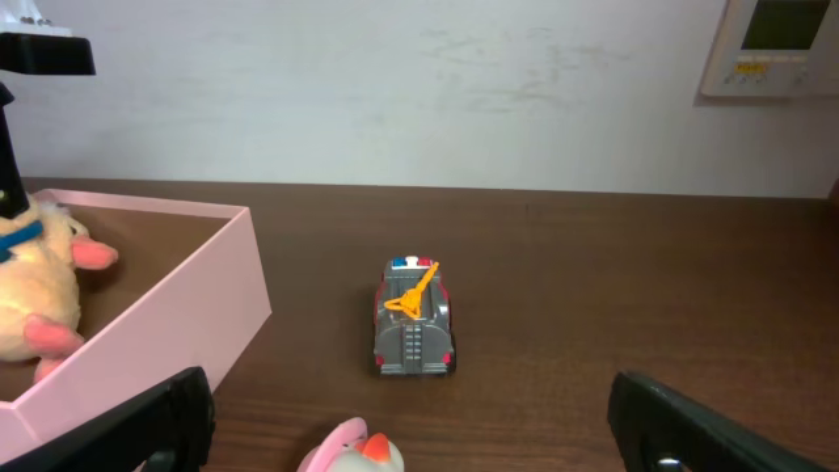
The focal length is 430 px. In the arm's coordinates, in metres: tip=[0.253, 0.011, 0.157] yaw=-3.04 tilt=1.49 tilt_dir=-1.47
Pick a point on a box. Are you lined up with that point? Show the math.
Box: at (177, 308)
Spot straight below the gripper: below the image
Error right in the image ≈ -0.141 m
Error up in the image ≈ 0.131 m
Image right, in the arm's axes = (cos(yaw), sin(yaw)) = (cos(-3.04), sin(-3.04)) = (-0.995, -0.101)
Image up, in the arm's axes = (-sin(yaw), cos(yaw)) = (0.101, -0.995)
Move = error right · image right + error up · image up = -0.141 · (-0.995, -0.101) + 0.131 · (0.101, -0.995) = (0.154, -0.116) m
New position = tip + move = (0.253, 0.011) + (0.154, -0.116) = (0.407, -0.105) m
Distance to move = √(0.154² + (-0.116)²) = 0.193 m
Lined up (within 0.02 m)? 0.193 ≥ 0.02, so no
